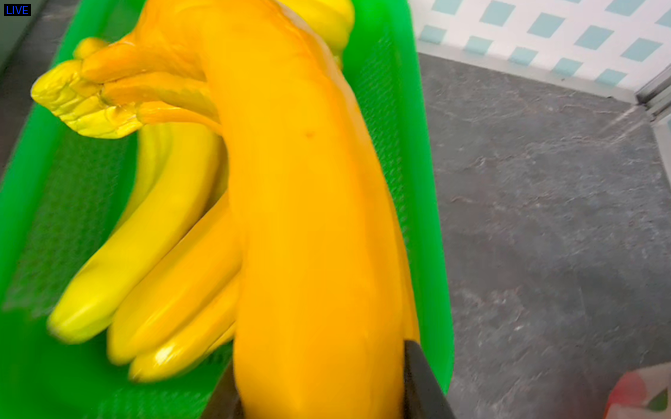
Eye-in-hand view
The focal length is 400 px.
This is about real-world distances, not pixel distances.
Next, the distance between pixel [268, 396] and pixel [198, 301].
Going straight from pixel [268, 396] to pixel [198, 301] covers 0.176 m.

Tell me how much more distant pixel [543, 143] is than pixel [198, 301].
Compared with pixel [198, 301], pixel [543, 143] is farther from the lens by 0.217 m.

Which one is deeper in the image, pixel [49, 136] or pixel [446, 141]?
For pixel [446, 141] versus pixel [49, 136], the deeper object is pixel [446, 141].

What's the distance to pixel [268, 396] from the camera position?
Measured from the camera, pixel [268, 396] is 0.077 m away.

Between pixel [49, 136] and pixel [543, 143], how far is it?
The real-world distance between pixel [543, 143] and pixel [49, 136] is approximately 0.469 m.

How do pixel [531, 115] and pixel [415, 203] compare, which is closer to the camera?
Of pixel [415, 203] and pixel [531, 115], the one nearer the lens is pixel [415, 203].

